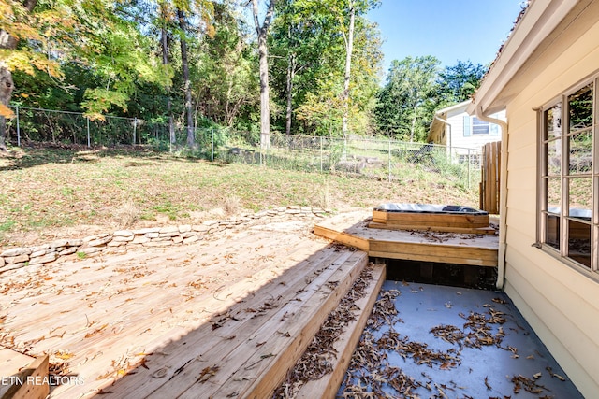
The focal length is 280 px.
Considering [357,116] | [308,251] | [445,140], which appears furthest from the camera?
[445,140]

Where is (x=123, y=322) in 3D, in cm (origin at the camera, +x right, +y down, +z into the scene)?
(-127, 89, 201)

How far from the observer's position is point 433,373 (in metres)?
2.00

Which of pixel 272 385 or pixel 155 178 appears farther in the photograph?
pixel 155 178

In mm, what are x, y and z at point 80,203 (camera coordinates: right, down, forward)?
(-3685, 63, 4707)

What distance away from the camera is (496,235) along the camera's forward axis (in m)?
4.05

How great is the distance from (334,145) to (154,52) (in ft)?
30.6

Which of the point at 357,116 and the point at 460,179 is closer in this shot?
the point at 460,179

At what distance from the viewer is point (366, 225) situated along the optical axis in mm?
4844

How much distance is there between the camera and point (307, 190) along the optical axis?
7820 mm

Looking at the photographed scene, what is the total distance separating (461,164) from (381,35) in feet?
32.6

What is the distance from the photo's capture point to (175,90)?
608 inches

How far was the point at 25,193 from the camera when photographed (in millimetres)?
4762

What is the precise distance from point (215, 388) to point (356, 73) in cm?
1431

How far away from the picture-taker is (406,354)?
7.23 ft

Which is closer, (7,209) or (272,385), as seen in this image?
(272,385)

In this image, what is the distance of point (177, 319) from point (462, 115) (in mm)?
15552

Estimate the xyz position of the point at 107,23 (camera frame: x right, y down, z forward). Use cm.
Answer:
(-517, -473, 754)

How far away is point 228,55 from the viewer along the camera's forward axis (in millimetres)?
15055

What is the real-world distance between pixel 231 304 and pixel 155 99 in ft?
49.9

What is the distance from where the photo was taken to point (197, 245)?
14.5 ft

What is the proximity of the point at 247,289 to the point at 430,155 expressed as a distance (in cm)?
892

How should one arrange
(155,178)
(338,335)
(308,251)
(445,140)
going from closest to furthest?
1. (338,335)
2. (308,251)
3. (155,178)
4. (445,140)
